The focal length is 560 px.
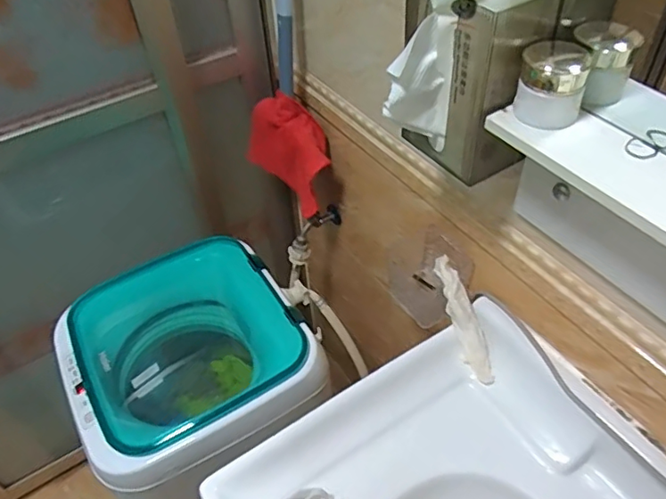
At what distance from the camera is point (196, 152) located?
1.245 meters

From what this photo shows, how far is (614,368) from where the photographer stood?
684 mm

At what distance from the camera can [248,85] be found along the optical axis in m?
1.227

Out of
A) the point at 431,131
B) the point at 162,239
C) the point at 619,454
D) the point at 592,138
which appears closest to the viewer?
the point at 592,138

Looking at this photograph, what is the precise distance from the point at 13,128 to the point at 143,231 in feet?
1.319

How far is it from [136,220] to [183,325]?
1.032ft

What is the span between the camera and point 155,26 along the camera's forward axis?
100.2 centimetres

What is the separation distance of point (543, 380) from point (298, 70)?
0.695 m

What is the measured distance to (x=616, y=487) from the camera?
687 millimetres

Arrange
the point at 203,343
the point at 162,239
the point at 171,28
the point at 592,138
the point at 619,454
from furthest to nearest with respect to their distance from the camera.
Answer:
1. the point at 162,239
2. the point at 203,343
3. the point at 171,28
4. the point at 619,454
5. the point at 592,138

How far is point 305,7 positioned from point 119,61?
34.3 cm

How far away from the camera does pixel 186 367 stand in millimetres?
1180

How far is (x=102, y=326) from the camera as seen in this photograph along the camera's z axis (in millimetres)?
1065

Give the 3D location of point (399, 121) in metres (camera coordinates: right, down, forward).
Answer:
(0.073, -0.139, 0.609)

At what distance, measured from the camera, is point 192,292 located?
1.128 metres

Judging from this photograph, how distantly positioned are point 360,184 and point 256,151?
0.243m

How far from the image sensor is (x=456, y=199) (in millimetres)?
811

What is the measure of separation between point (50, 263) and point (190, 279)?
347mm

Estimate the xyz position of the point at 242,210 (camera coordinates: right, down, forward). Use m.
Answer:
(-0.226, -0.097, 1.411)

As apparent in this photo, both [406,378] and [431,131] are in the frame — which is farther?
[406,378]

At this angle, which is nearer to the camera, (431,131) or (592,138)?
(592,138)

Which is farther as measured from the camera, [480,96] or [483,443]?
[483,443]

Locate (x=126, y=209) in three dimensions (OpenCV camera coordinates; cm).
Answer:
(-45.5, -8.7, 124.0)
